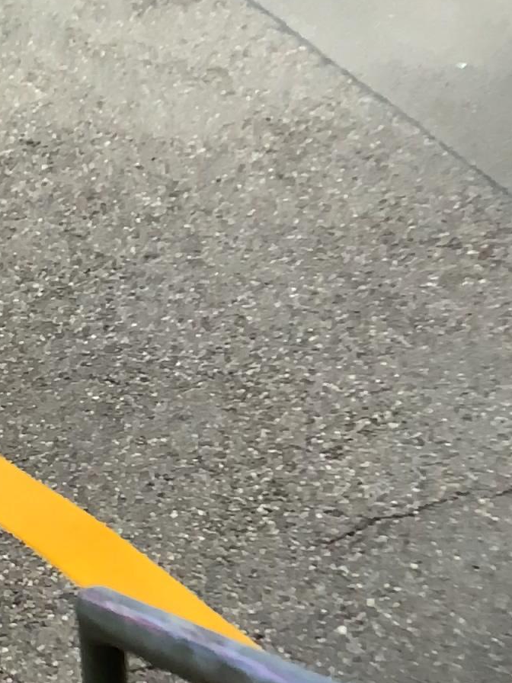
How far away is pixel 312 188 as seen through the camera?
12.8 feet

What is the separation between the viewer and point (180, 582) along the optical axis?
2.46 m

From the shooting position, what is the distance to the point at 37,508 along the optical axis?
8.37 feet

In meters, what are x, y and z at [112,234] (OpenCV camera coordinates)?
(-0.43, -0.32, 3.65)

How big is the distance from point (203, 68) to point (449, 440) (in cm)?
233

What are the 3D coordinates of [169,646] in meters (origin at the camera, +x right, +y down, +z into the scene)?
(-0.07, 0.23, 0.92)

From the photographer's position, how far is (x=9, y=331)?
10.6ft

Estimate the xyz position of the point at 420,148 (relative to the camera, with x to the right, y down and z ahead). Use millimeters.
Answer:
(568, -663, 4171)

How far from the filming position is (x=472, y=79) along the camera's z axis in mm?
4693

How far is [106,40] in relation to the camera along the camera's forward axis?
4.93 meters

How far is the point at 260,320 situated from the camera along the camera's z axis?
329 cm

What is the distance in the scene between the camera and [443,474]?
109 inches

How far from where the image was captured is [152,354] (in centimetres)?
316
